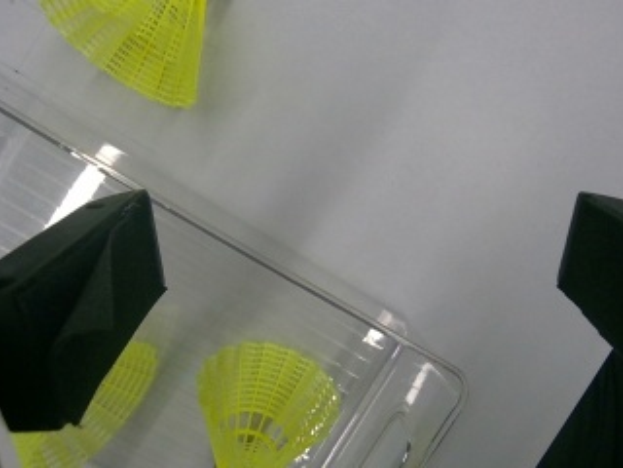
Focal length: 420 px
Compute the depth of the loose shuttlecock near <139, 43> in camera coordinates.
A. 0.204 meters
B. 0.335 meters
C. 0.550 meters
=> A.
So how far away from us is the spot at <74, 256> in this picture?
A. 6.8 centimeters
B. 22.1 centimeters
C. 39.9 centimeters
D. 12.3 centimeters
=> A.
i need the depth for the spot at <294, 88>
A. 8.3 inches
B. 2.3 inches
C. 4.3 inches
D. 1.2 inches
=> A.
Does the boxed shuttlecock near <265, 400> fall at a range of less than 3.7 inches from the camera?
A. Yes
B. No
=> B.
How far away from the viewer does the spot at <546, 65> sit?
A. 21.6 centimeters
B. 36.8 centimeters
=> A.
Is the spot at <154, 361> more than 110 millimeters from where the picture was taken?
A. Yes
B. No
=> A.
